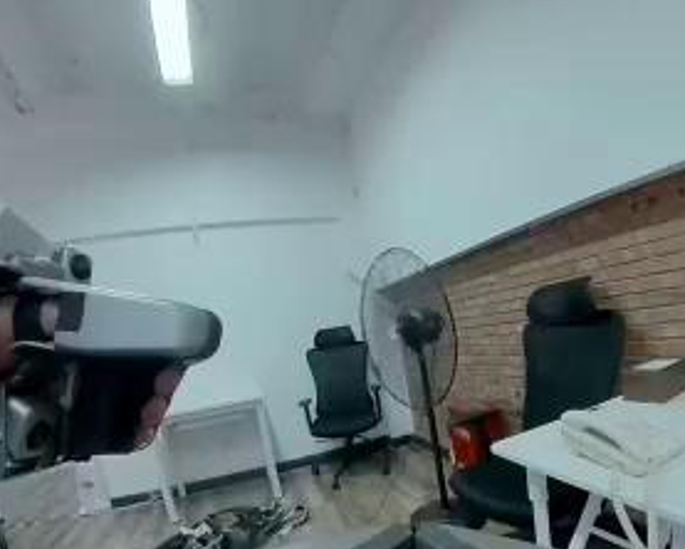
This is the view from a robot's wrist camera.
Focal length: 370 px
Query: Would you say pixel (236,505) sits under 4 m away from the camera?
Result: yes
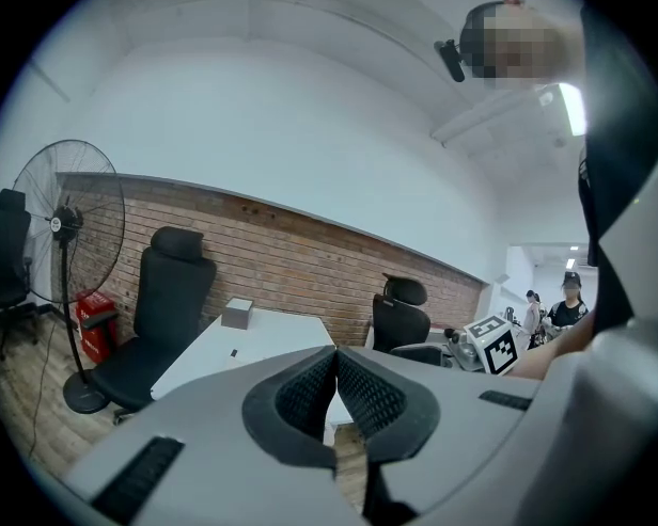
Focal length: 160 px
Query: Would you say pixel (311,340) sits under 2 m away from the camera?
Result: yes
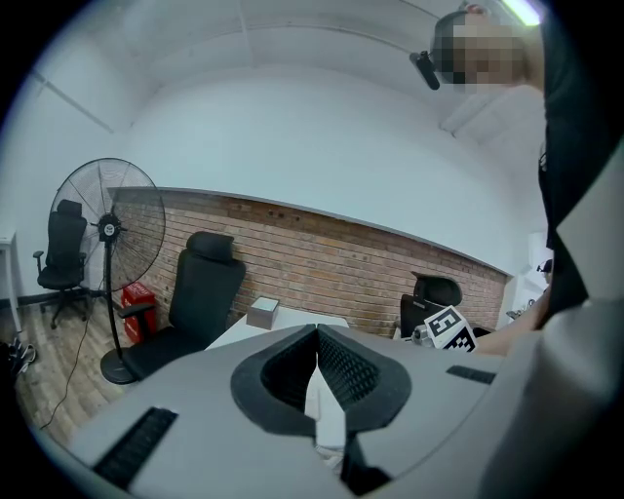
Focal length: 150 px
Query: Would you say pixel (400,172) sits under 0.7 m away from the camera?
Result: no
